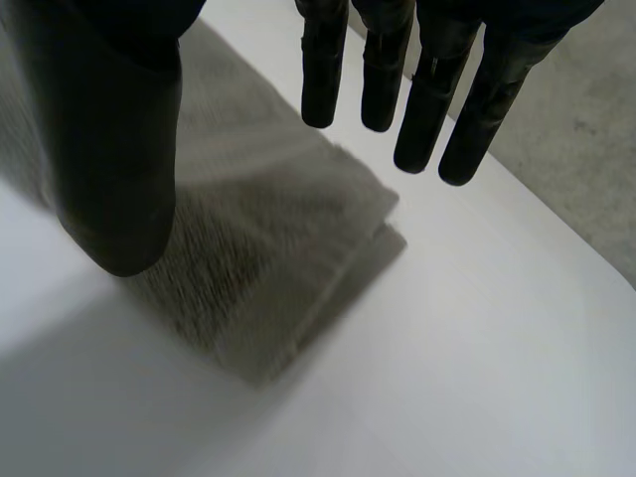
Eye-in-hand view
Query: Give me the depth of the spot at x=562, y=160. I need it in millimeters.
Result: 560
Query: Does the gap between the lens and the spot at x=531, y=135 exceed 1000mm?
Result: no
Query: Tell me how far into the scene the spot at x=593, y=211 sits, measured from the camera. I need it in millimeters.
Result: 564
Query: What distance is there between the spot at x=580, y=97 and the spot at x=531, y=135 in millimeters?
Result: 74
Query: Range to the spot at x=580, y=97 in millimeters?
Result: 523
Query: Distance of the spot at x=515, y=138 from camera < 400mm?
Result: no
